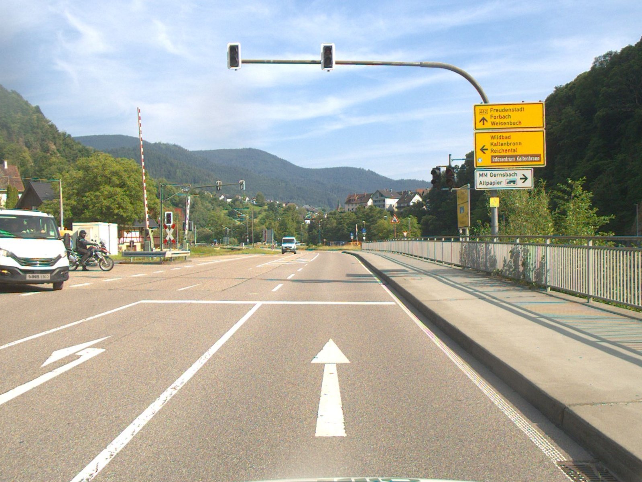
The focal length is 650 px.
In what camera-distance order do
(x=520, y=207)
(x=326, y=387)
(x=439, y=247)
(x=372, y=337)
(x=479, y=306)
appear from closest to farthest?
(x=326, y=387), (x=372, y=337), (x=479, y=306), (x=520, y=207), (x=439, y=247)

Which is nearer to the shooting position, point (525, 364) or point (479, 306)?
point (525, 364)

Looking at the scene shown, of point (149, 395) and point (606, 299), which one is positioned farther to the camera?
point (606, 299)

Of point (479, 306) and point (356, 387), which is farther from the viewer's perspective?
point (479, 306)

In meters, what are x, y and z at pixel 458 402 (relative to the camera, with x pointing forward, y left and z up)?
(6.17, -1.31, -1.47)

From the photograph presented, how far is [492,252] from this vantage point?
19899mm

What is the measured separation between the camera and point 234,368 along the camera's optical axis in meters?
7.76

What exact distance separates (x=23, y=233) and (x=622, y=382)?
18.3 metres

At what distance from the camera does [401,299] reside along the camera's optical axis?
16.3 meters

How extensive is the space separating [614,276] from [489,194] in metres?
10.8

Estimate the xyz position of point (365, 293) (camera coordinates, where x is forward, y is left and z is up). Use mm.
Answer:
(17846, -1223, -1387)

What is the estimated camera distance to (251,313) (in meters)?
13.4

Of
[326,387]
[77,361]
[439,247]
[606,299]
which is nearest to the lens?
[326,387]

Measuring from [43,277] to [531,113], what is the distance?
15.1 metres

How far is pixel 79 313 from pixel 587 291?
10155 millimetres

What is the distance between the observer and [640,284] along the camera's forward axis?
33.8 ft

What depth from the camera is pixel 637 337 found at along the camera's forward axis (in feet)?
27.3

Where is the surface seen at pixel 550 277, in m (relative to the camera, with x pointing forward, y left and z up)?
(14.52, -5.19, -0.78)

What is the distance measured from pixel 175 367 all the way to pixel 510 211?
1658 cm

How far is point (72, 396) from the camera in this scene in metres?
6.36

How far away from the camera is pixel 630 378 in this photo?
20.3 feet

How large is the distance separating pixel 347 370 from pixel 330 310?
246 inches

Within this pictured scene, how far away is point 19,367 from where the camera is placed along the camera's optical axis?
25.7ft
